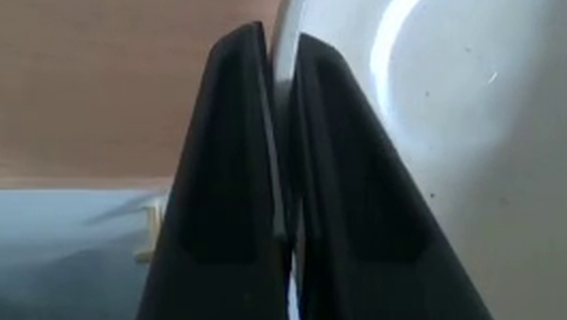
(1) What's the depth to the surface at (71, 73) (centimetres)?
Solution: 20.2 cm.
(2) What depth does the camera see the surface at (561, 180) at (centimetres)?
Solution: 17.6 cm.
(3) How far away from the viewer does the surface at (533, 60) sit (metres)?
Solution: 0.172 m.
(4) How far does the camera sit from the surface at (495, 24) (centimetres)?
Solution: 16.8 cm.
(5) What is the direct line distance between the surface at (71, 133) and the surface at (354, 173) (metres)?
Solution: 0.131 m.
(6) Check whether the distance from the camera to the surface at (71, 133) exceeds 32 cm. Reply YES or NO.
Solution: NO.
